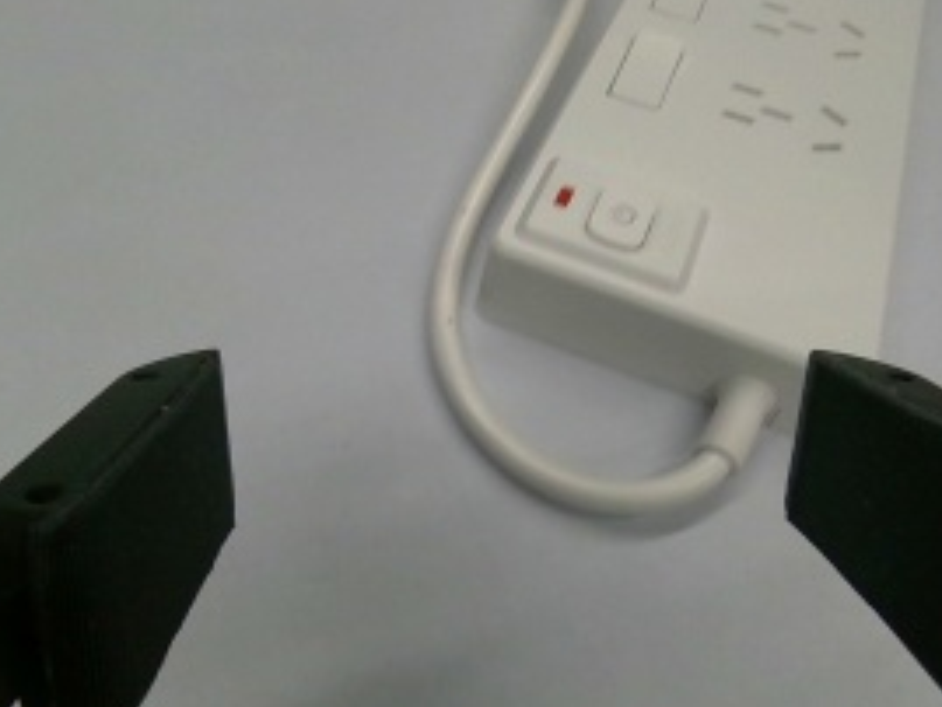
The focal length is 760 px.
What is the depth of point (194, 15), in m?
0.240
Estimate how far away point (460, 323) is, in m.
0.183
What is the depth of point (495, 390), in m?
0.174
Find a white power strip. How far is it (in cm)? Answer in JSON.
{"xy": [691, 257], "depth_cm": 16.7}
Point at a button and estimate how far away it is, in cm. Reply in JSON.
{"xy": [649, 64], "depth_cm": 20.4}
